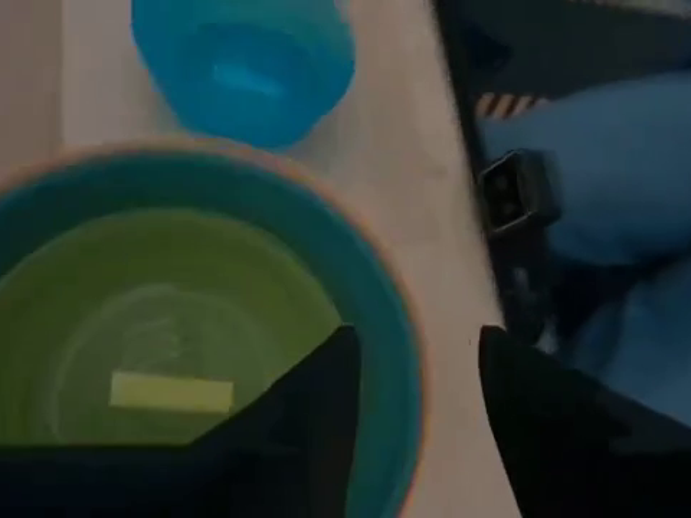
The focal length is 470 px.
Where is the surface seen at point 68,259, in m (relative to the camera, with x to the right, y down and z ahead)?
(-0.098, 0.000, 0.172)

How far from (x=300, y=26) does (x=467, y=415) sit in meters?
0.263

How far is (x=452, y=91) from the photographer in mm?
346

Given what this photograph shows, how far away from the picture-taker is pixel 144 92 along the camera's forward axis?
10.97 inches

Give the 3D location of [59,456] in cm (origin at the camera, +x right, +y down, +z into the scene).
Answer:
(-2.2, 1.5, 3.7)

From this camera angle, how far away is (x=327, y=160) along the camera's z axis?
0.299 m

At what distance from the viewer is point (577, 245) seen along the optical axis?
53.4 cm

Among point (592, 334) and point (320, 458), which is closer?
point (320, 458)

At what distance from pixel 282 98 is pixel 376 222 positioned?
0.319 ft

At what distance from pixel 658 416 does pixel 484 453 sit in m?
0.240

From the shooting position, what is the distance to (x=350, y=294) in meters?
0.175

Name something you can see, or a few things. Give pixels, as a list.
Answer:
- green bowl (134,346)

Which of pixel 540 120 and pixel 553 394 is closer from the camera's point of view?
pixel 553 394

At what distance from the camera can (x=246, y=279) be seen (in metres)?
0.191

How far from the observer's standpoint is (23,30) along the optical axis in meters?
0.270

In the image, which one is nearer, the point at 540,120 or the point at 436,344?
the point at 436,344

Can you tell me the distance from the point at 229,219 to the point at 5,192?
0.223 feet

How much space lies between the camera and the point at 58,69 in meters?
0.269
